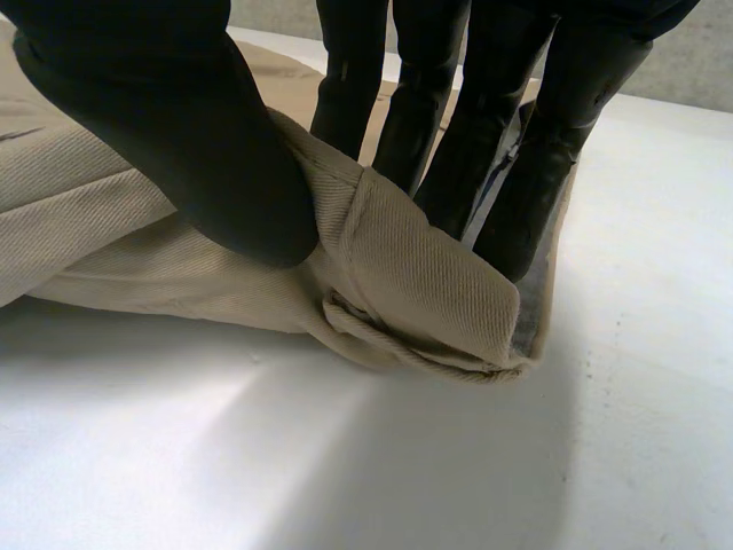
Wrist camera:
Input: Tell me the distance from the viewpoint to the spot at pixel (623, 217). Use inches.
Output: Roughly 10.6 inches from the viewpoint.
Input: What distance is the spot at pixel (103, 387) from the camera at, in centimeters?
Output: The spot at pixel (103, 387) sits about 13.9 centimeters away.
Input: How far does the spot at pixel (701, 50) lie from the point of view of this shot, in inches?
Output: The depth is 20.7 inches.
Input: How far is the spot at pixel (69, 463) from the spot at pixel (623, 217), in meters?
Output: Approximately 0.290 meters.
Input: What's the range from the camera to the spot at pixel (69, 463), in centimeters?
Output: About 12.0 centimeters.
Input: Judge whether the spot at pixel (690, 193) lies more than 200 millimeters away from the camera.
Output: Yep.
